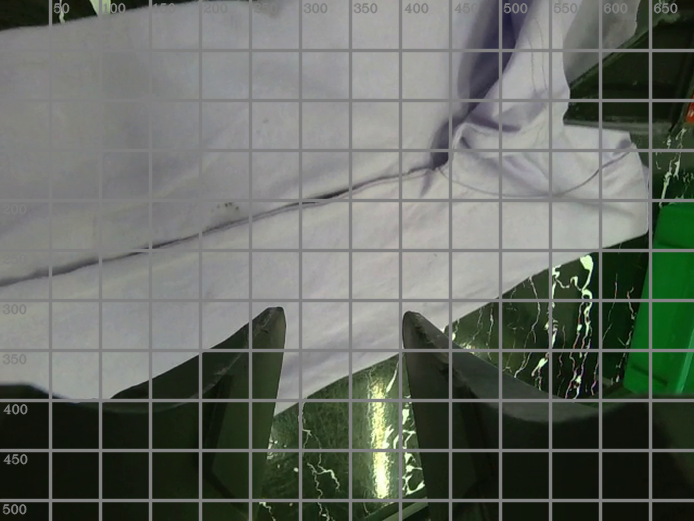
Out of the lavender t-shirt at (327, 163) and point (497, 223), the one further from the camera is point (497, 223).
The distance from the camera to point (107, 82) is 18.0 cm.
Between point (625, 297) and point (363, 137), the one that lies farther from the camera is point (625, 297).
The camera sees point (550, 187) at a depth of 32.0 cm.
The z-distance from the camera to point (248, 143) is 21.6 cm.
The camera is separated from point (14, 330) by 19.0 cm.
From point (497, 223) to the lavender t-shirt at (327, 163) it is 14.2 cm.
